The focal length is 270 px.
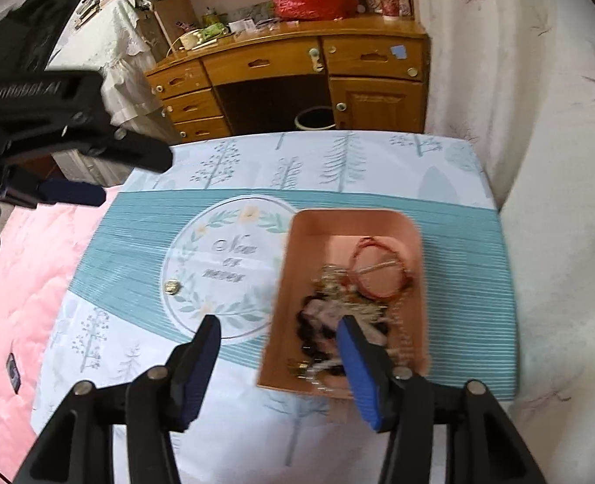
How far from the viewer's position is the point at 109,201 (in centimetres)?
68.2

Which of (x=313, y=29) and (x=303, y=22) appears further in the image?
(x=303, y=22)

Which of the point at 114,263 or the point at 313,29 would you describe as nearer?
the point at 114,263

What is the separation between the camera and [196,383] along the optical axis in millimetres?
77

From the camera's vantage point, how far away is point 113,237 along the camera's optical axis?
392 mm

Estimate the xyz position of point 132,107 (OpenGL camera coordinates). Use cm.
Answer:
(-80.7, 68.4, -102.6)

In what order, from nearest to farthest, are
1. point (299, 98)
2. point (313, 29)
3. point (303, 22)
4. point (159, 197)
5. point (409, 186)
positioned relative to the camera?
1. point (409, 186)
2. point (159, 197)
3. point (313, 29)
4. point (303, 22)
5. point (299, 98)

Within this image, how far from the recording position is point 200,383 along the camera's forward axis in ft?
0.261

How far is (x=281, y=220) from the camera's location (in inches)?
13.13

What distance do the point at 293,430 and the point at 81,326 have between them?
13.85 inches

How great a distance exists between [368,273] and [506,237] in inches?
7.42

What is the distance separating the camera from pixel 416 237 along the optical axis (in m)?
0.234

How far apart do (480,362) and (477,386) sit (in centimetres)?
18.8

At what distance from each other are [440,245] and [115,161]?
303 mm

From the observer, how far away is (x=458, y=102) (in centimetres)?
45.1

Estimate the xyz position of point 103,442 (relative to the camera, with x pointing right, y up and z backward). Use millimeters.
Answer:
(-57, -60, -47)

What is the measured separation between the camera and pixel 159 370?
0.071m

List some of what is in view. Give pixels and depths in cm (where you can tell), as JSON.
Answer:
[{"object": "tree-patterned tablecloth", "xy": [125, 256], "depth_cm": 35.7}, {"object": "red bracelet", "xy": [383, 273]}, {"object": "pink tray", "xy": [304, 265], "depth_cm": 28.1}, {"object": "wooden desk", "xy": [278, 64], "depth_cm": 81.4}]
